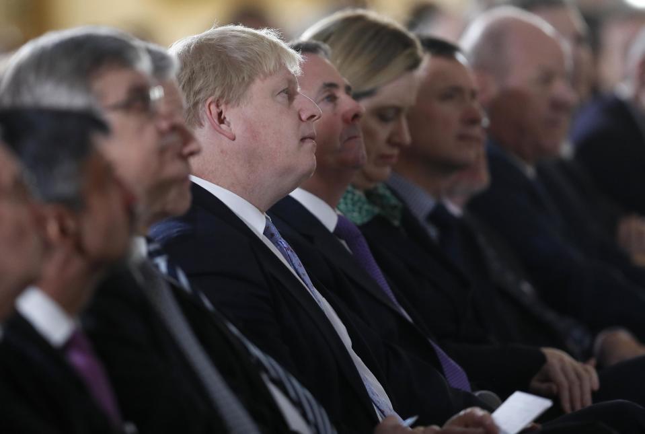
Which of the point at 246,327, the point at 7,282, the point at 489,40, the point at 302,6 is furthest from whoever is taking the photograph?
the point at 302,6

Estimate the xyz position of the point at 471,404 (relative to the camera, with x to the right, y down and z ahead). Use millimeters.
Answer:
(392, 494, 5480)

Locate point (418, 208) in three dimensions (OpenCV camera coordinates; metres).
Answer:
(0.34, -0.03, 7.36)

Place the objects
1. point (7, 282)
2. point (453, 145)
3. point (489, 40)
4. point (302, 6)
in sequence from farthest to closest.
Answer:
point (302, 6) → point (489, 40) → point (453, 145) → point (7, 282)

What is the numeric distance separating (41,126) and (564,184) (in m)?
7.96

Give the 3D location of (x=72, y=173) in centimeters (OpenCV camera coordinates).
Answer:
(-36, -6, 300)

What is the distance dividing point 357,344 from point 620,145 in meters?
7.46

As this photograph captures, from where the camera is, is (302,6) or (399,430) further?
(302,6)

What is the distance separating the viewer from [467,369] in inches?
244

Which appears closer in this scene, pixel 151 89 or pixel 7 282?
pixel 7 282

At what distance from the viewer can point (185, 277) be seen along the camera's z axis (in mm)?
3877

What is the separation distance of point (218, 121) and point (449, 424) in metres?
0.97

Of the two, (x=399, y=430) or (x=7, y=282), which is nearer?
(x=7, y=282)

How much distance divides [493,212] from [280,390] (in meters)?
5.01

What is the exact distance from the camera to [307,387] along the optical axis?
4.36m

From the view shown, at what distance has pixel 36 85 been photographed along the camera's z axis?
316 centimetres

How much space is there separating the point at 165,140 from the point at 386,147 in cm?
295

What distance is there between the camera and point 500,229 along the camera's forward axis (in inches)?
348

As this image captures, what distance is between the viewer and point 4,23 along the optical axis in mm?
18516

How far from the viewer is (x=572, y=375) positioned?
19.6 ft

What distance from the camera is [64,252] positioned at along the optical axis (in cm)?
302

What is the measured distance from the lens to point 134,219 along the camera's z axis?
324 cm

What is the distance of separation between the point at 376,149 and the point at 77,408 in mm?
3687
